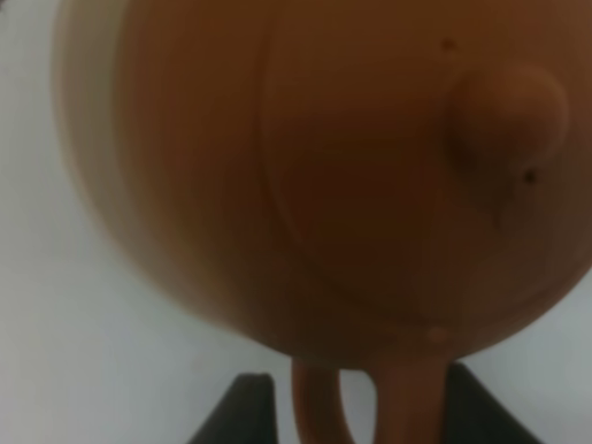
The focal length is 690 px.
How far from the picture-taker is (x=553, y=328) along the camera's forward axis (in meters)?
0.184

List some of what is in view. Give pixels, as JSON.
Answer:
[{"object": "loop handle", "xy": [398, 429]}]

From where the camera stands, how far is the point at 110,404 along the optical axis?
0.151 meters

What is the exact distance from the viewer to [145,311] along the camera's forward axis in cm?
14.9

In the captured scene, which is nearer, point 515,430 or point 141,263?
point 515,430

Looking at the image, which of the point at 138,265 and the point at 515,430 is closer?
the point at 515,430

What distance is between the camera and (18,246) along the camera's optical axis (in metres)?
0.139

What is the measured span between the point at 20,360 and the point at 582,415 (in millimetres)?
147

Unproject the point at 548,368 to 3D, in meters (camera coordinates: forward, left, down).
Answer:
(0.186, -0.069, 0.040)

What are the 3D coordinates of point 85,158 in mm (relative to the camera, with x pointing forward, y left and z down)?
(137, 41, -12)

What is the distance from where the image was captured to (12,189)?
136 mm

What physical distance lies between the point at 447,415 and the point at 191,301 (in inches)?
2.76

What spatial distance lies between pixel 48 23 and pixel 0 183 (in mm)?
32

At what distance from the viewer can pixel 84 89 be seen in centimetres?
13.4

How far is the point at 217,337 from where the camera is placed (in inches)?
6.12

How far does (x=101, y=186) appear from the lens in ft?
0.452

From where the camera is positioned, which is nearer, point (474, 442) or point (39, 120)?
point (474, 442)
